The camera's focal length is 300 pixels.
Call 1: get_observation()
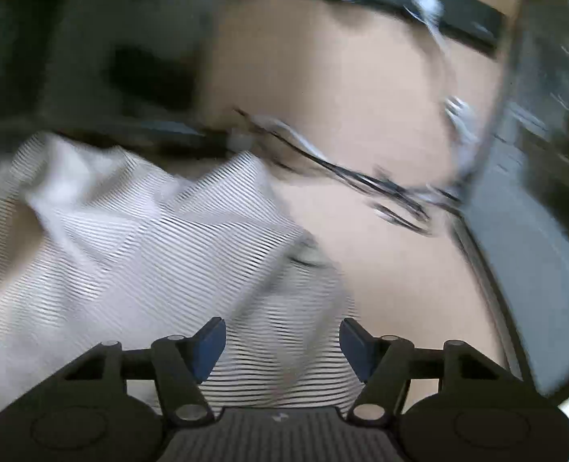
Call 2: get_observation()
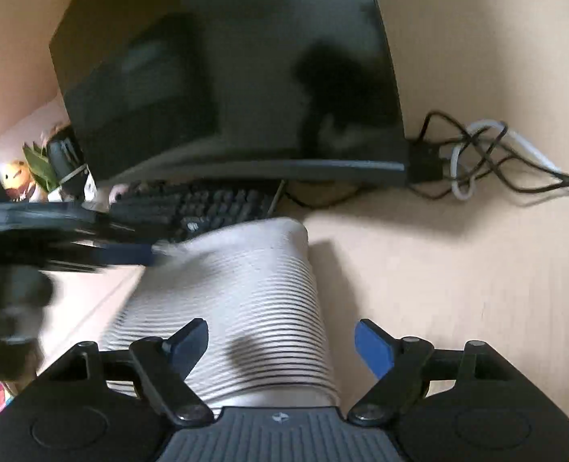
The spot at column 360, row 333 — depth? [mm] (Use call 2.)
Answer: 116 mm.
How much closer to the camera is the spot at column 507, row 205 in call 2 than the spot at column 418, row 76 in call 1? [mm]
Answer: 58 mm.
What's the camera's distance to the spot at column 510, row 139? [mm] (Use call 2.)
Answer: 282 mm.
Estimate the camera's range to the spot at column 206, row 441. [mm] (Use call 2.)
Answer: 45 mm.
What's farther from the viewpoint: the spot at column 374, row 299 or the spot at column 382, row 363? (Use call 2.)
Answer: The spot at column 374, row 299.
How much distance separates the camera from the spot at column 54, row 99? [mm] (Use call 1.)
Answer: 213 mm.
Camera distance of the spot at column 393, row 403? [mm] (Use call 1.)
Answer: 57 mm.
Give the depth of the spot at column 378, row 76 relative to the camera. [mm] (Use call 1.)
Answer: 331 mm.
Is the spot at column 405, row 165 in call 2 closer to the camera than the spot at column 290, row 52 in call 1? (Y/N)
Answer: Y.
